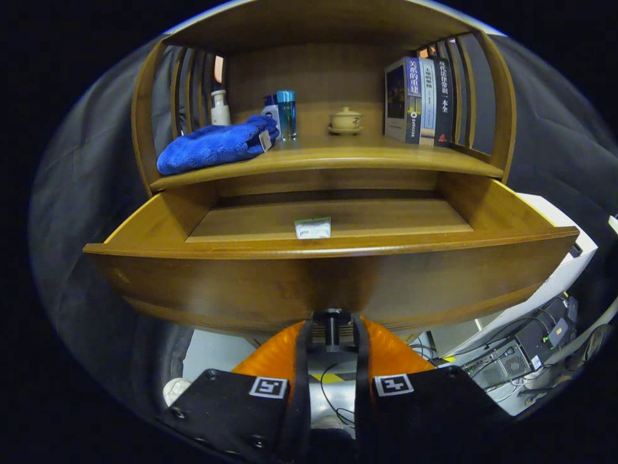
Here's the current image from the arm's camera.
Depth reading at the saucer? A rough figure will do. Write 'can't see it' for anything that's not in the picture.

44 centimetres.

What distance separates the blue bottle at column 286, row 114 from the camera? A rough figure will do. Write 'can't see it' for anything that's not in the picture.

41 centimetres.

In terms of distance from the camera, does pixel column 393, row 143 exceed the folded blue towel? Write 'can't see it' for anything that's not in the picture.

Yep.

